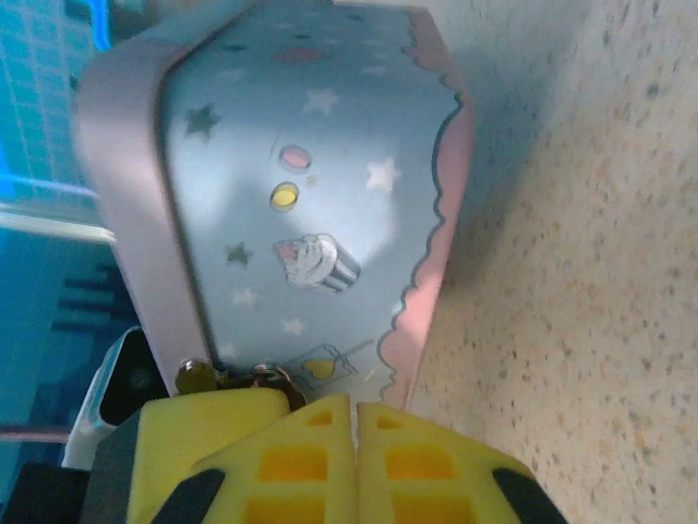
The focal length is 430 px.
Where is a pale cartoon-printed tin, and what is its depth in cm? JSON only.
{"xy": [275, 147], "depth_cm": 8.5}
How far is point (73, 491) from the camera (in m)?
0.13
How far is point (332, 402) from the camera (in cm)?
8.8
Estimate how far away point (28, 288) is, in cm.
74.6
